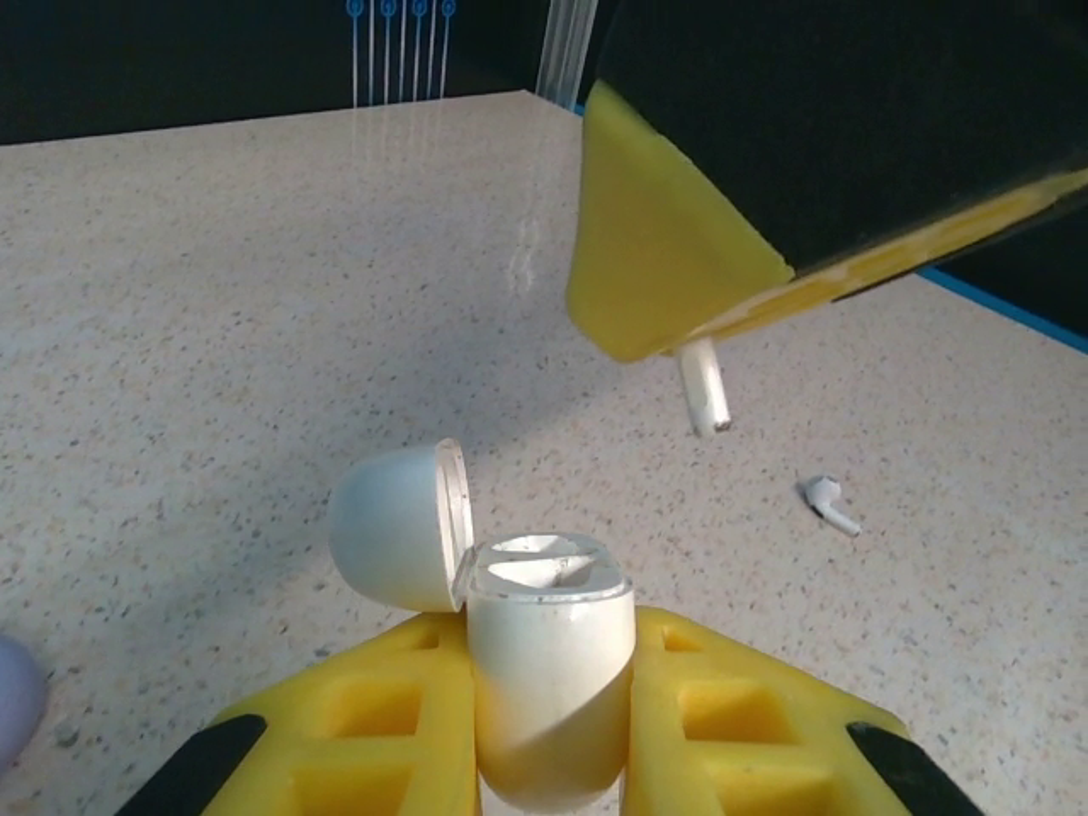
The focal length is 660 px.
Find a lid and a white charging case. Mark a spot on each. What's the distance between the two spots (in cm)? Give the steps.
Lid: at (400, 524), depth ≈ 7.7 cm
White charging case: at (541, 657), depth ≈ 7.2 cm
Gap in the image plane ≈ 2.1 cm
Depth gap = 7.7 - 7.2 = 0.5 cm
Straight-line distance = sqrt(gap in the image plane^2 + depth gap^2) = sqrt(2.1^2 + 0.5^2) = 2.2 cm
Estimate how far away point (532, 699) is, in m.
0.072
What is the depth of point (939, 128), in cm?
6.2
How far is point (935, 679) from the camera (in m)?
0.260
